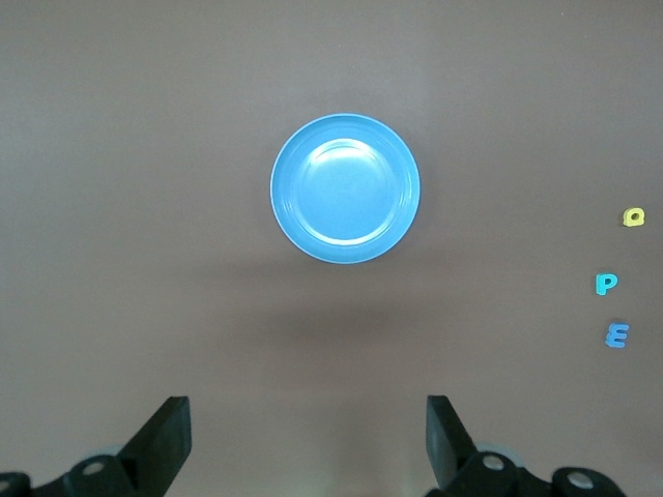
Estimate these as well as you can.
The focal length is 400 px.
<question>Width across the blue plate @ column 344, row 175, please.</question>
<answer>~20 centimetres.</answer>
